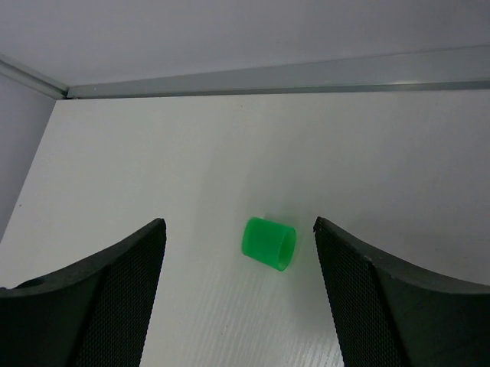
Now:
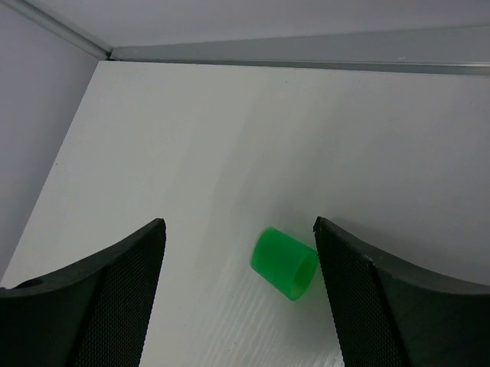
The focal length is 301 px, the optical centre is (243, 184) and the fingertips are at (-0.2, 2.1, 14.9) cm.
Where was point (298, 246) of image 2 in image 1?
[280, 228]
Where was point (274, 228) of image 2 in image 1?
[257, 218]
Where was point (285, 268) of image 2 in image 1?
[271, 248]
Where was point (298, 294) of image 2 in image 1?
[284, 265]
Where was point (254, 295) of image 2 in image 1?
[244, 277]
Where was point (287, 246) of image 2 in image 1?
[269, 227]
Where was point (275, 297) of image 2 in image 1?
[264, 273]
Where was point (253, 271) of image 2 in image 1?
[242, 255]
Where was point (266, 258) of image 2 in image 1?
[253, 242]
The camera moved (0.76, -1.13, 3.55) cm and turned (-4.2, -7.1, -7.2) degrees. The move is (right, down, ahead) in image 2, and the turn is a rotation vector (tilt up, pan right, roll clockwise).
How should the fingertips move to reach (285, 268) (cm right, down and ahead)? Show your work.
Match in image 1: (271, 248)
Lens distortion: small
Corrected for the turn = (271, 248) rotated by (4.2, 7.1, 7.2) degrees = (302, 232)
Shift in y = 232 - 268 = -36 px
Pixels from centre = 232 - 184 = 48 px
Depth = (focal length * move down - pixels from centre * move ahead) / shift = (301 * (-1.13) - 48 * 3.55) / (-36) = (-340.13 - 170.4) / (-36) = -510.53 / (-36) = 14.2 cm
Right of the camera = (x - centre x) * depth / focal length = (285 - 243) * 14.2 / 301 = 2.0 cm
Down from the camera = (y - centre y) * depth / focal length = (268 - 184) * 14.2 / 301 = 4.0 cm
Offset = (right, down, depth) - fingertips = (2.0, 4.0, 14.2) - (-0.2, 2.1, 14.9) = (2.2, 1.9, -0.7) cm
Between the fingers? maybe
